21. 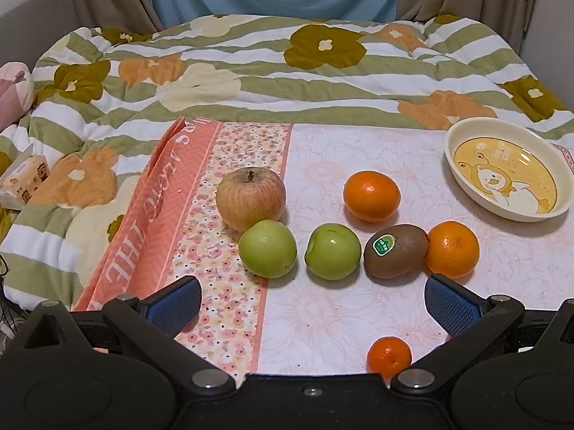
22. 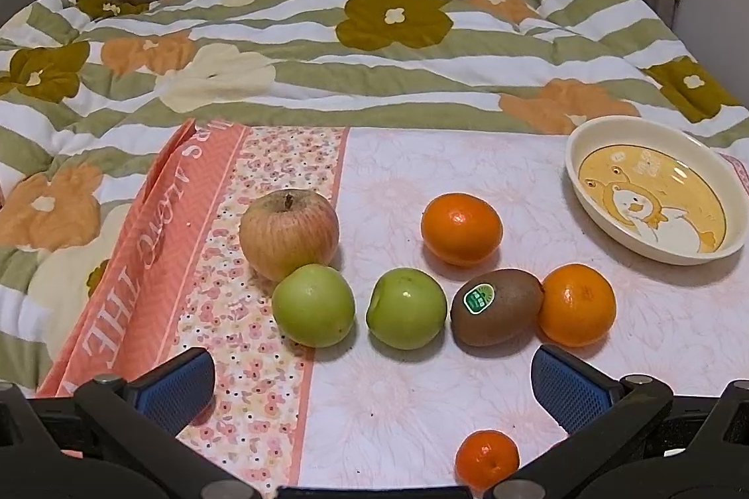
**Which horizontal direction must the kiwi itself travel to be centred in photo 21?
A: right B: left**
B

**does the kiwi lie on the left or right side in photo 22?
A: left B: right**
B

